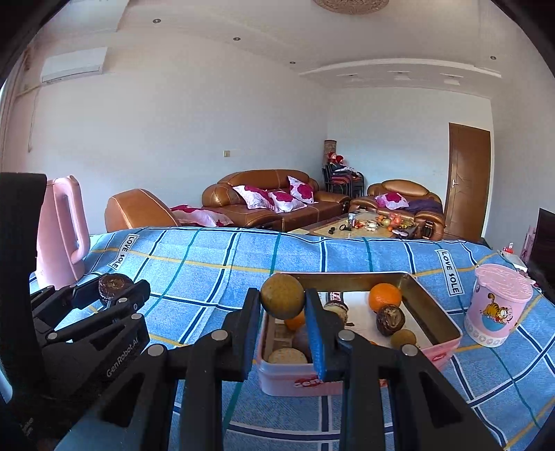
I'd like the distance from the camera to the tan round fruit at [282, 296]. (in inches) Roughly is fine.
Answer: approximately 4 in
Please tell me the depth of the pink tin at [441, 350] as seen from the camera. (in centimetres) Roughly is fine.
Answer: approximately 13 cm
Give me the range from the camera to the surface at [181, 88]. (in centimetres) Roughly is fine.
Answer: approximately 185 cm
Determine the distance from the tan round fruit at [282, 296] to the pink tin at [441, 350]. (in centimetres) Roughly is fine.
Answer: approximately 16 cm
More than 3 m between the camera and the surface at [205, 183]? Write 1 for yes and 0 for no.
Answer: 0
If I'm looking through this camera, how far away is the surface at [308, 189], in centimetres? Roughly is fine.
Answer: approximately 318 cm
